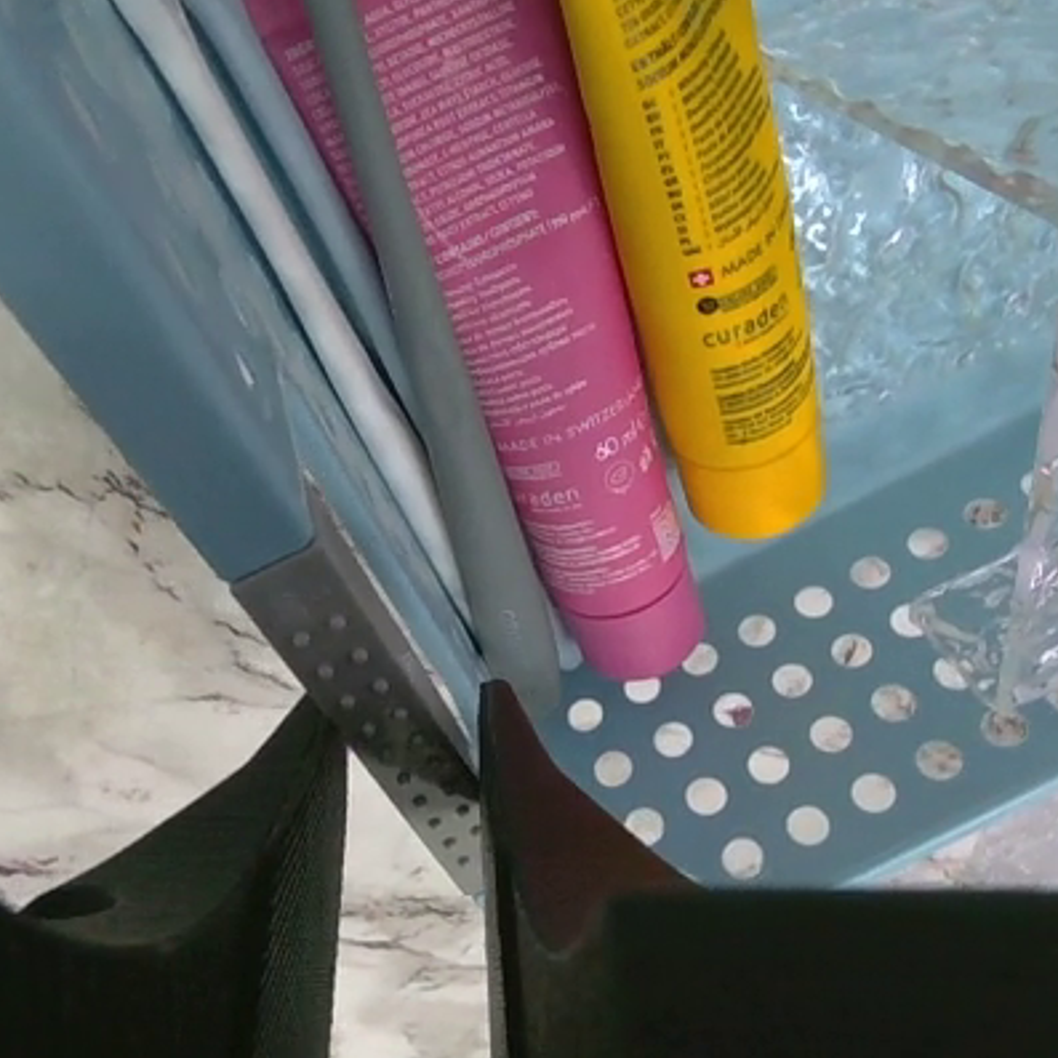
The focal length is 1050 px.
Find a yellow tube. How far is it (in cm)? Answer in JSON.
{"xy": [656, 6], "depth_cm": 13.4}
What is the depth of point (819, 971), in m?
0.031
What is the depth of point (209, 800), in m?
0.098
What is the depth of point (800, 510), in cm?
20.6
